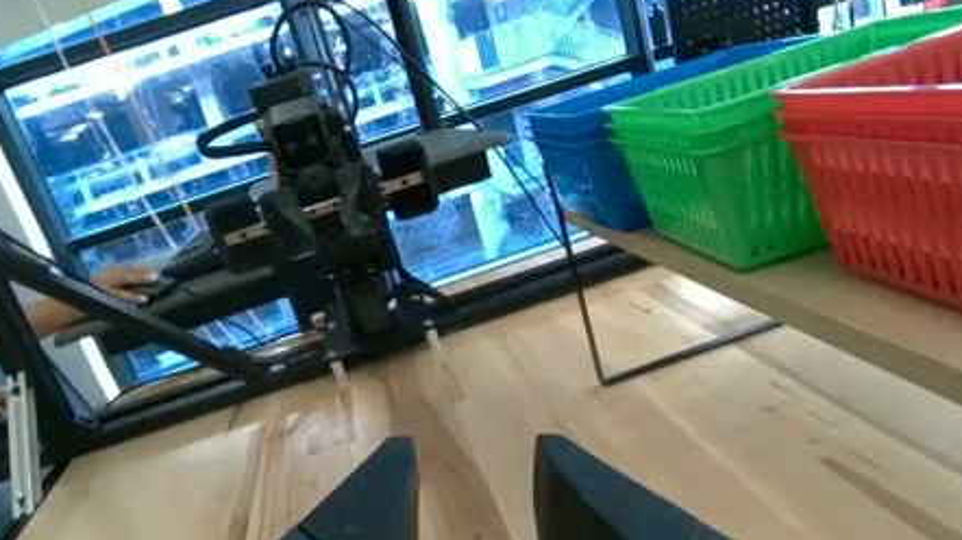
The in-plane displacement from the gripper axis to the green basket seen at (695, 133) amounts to 9.7 cm right and 3.7 cm up.
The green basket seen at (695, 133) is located 21.3 cm from the end effector's fingertips.
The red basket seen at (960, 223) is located 17.6 cm from the end effector's fingertips.
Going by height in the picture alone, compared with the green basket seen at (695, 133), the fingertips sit lower.
